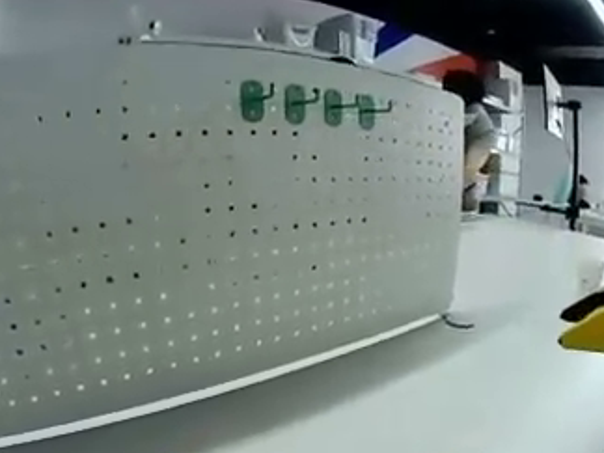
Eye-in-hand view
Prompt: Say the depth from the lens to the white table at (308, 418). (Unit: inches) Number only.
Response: 14.4

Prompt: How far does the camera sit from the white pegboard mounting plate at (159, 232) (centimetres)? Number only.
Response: 35.6

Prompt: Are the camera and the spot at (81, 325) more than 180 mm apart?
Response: yep

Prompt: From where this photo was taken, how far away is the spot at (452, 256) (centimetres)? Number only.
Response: 62.1

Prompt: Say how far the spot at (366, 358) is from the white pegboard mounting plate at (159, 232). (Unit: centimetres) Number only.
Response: 30.8

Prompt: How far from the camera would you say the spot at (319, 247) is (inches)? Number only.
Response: 18.2

